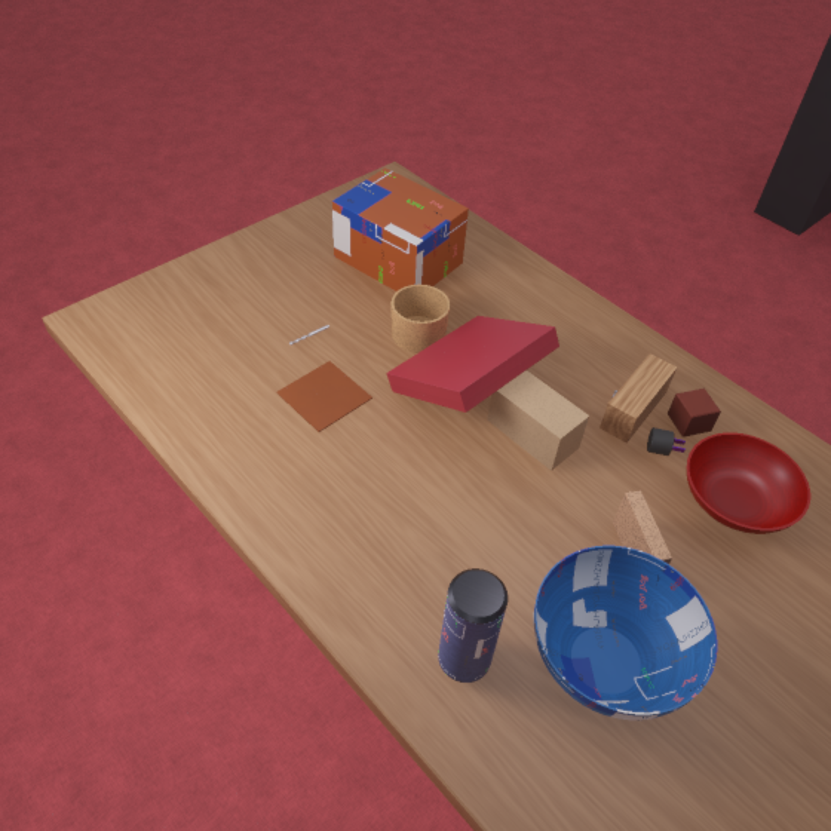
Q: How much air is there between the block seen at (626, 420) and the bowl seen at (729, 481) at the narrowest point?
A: 7.2 centimeters
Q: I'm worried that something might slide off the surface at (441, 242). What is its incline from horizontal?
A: 90°
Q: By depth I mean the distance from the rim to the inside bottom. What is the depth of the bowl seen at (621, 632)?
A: 7.9 centimeters
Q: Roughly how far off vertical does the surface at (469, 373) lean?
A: 63°
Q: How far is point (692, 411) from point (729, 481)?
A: 9.4 centimeters
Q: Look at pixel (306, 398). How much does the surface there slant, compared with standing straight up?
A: 90°
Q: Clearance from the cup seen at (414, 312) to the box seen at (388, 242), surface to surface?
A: 2.9 centimeters
